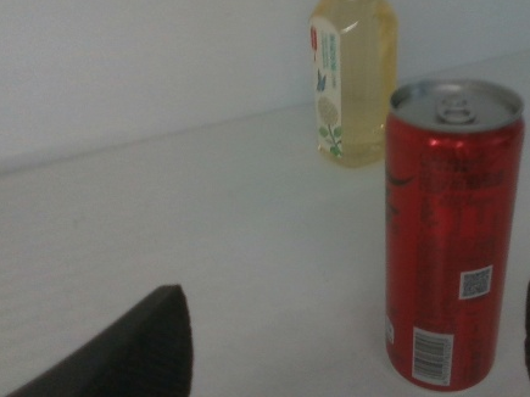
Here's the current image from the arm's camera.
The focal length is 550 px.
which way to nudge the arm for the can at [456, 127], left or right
That's right.
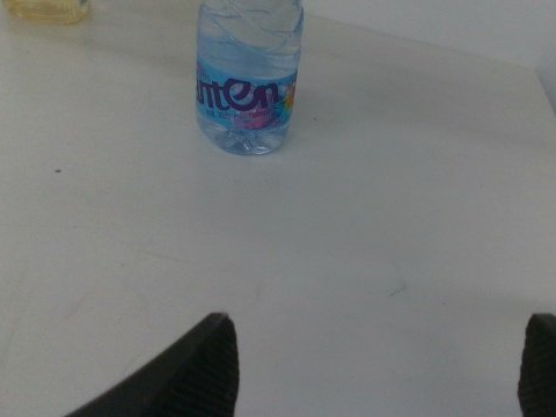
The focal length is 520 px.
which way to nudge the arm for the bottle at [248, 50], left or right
That's left.
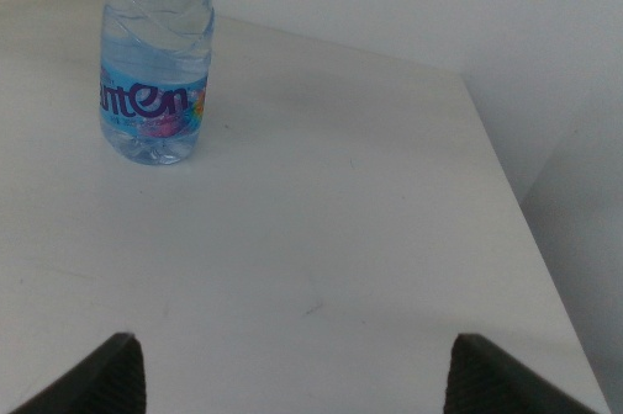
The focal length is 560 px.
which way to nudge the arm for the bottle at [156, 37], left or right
That's left.
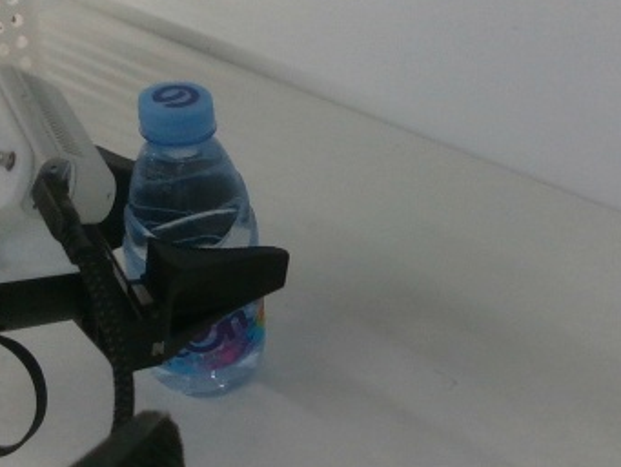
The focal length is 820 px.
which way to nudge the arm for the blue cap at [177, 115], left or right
That's left.
